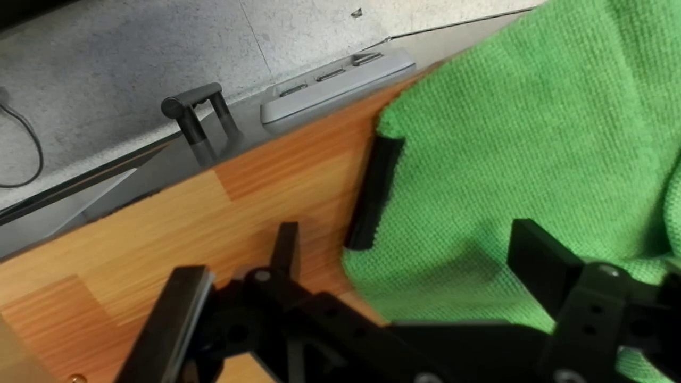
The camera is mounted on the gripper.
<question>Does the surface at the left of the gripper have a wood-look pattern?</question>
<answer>Yes, it does</answer>
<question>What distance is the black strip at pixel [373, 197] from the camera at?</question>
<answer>16.7 cm.</answer>
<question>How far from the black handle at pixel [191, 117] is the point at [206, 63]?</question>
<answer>42.4 cm.</answer>
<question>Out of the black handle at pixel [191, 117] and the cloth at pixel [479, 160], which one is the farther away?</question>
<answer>The black handle.</answer>
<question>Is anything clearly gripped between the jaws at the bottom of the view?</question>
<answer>No, nothing clearly gripped</answer>
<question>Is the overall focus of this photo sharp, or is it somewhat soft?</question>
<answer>Somewhat soft</answer>
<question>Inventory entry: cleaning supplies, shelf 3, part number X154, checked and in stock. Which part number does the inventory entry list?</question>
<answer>The entry lists part number X154.</answer>
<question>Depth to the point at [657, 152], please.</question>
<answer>15.9 cm.</answer>
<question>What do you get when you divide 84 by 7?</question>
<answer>Dividing 84 by 7 gives 12.</answer>
